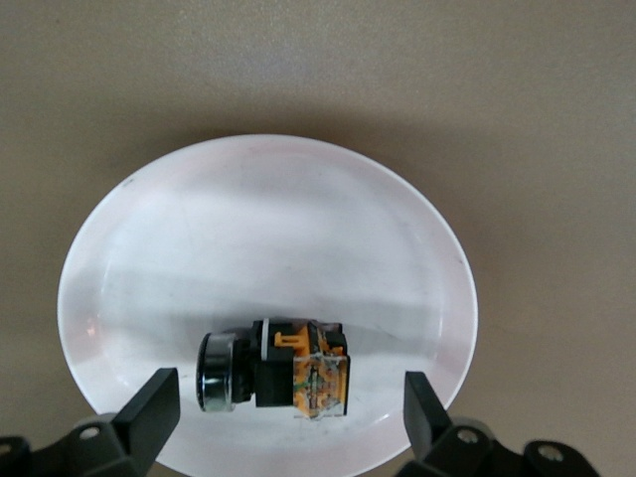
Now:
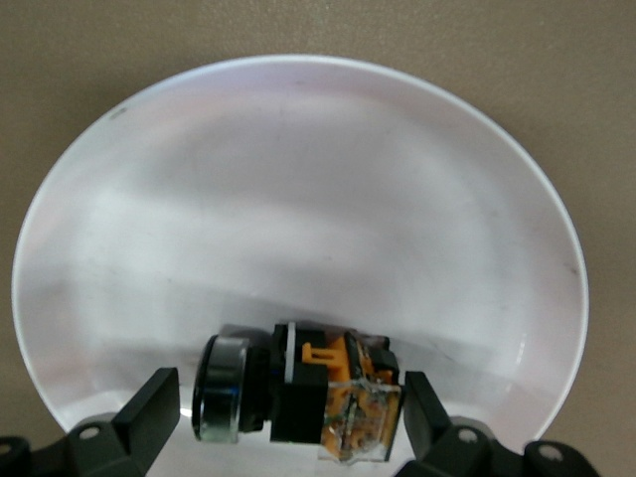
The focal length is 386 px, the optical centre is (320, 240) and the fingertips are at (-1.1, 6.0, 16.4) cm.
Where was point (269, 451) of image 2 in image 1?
[258, 415]
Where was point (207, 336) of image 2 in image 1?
[202, 332]
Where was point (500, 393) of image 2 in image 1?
[431, 358]
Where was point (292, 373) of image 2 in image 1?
[266, 353]
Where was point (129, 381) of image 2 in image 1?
[142, 367]
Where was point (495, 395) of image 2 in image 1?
[428, 359]
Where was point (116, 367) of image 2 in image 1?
[133, 358]
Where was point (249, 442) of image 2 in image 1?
[242, 409]
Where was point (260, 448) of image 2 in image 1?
[251, 413]
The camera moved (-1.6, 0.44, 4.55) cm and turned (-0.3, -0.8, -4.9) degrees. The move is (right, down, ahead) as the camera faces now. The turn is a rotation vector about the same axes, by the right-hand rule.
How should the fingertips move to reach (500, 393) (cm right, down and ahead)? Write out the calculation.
Same point in image 1: (431, 358)
Lens distortion: small
With the camera's turn undone = (431, 358) rotated by (0.3, 0.8, 4.9) degrees = (426, 366)
Parallax in x = 426 - 500 = -74 px
Pixels from centre = 426 - 320 = 106 px
Depth = (focal length * move right - pixels from centre * move ahead) / parallax = (386 * (-1.6) - 106 * 4.55) / (-74) = (-617.6 - 482.3) / (-74) = -1099.9 / (-74) = 14.9 cm
Right of the camera = (x - centre x) * depth / focal length = (500 - 320) * 14.9 / 386 = 6.9 cm
Down from the camera = (y - centre y) * depth / focal length = (393 - 240) * 14.9 / 386 = 5.9 cm
Offset = (right, down, depth) - fingertips = (6.9, 5.9, 14.9) - (-1.1, 6.0, 16.4) = (8.0, -0.1, -1.5) cm
Between the fingers? no
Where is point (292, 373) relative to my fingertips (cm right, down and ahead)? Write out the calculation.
Same point in image 1: (266, 353)
Lens distortion: small
With the camera's turn undone = (266, 353) rotated by (0.3, 0.8, 4.9) degrees = (262, 346)
Parallax in x = 262 - 292 = -30 px
Pixels from centre = 262 - 320 = -58 px
Depth = (focal length * move right - pixels from centre * move ahead) / parallax = (386 * (-1.6) - (-58) * 4.55) / (-30) = (-617.6 - (-263.9)) / (-30) = -353.7 / (-30) = 11.8 cm
Right of the camera = (x - centre x) * depth / focal length = (292 - 320) * 11.8 / 386 = -0.9 cm
Down from the camera = (y - centre y) * depth / focal length = (373 - 240) * 11.8 / 386 = 4.1 cm
Offset = (right, down, depth) - fingertips = (-0.9, 4.1, 11.8) - (-1.1, 6.0, 16.4) = (0.2, -1.9, -4.6) cm
Between the fingers? no
